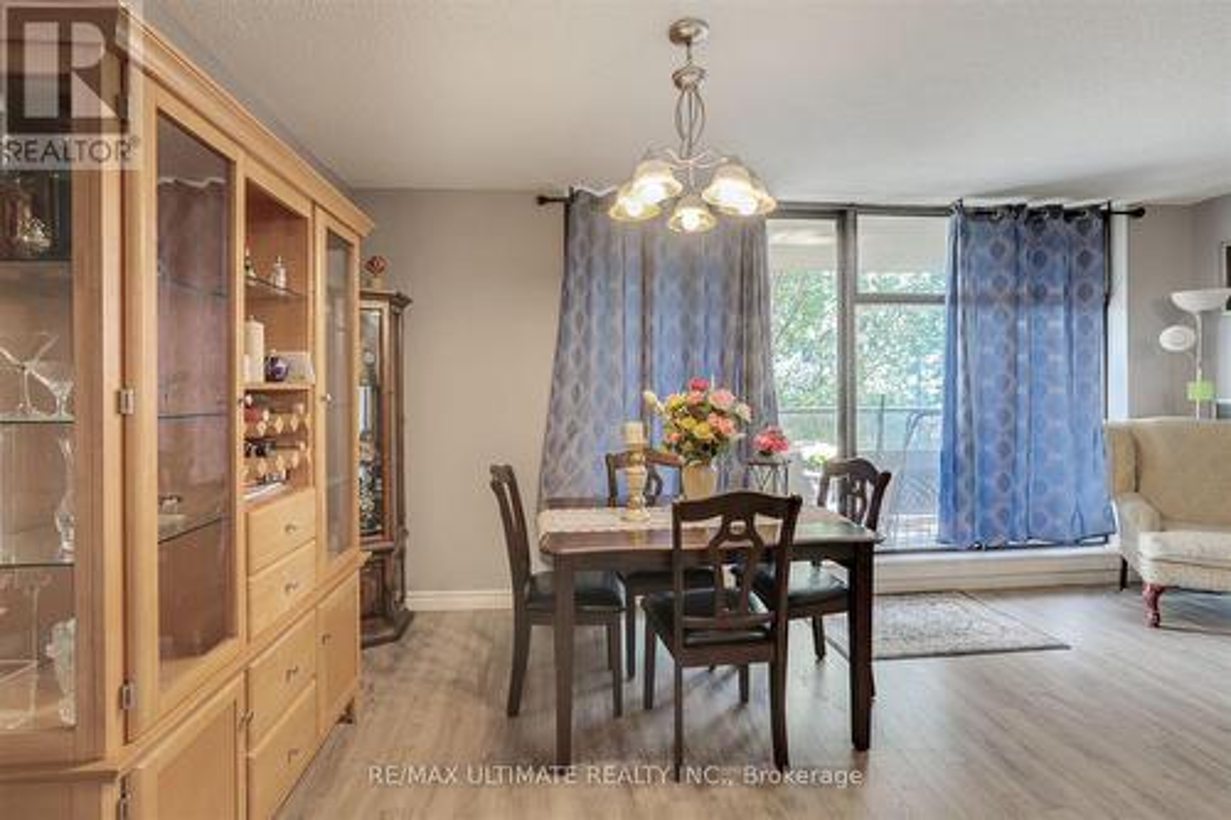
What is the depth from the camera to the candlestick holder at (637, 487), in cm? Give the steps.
Edge pixels: (636, 444), (636, 522)
Actual size parallel to the image plane: about 32.7 cm
Apparent size = 522 - 444 = 78 px
Focal length: about 700 px
Distance from the camera = focal length * actual size / apparent size = 700 * 32.7 / 78 = 293.5 cm
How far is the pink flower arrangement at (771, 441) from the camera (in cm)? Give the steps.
Edge pixels: (752, 442), (789, 442)
Actual size parallel to the image plane: about 16.2 cm
Apparent size = 789 - 752 = 37 px
Distance from the camera = focal length * actual size / apparent size = 700 * 16.2 / 37 = 306.5 cm
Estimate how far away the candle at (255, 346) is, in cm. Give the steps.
Edge pixels: (255, 318), (255, 382)
Actual size parallel to the image plane: about 19.6 cm
Apparent size = 382 - 318 = 64 px
Distance from the camera = focal length * actual size / apparent size = 700 * 19.6 / 64 = 214.4 cm
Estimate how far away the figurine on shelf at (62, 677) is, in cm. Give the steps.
Edge pixels: (62, 620), (62, 723)
Actual size parallel to the image plane: about 20.8 cm
Apparent size = 723 - 620 = 103 px
Distance from the camera = focal length * actual size / apparent size = 700 * 20.8 / 103 = 141.4 cm
